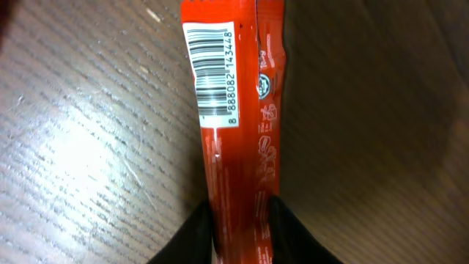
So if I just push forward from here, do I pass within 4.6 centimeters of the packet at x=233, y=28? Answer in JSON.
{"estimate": false}
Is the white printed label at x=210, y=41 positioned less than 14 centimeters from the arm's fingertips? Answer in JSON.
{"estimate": true}
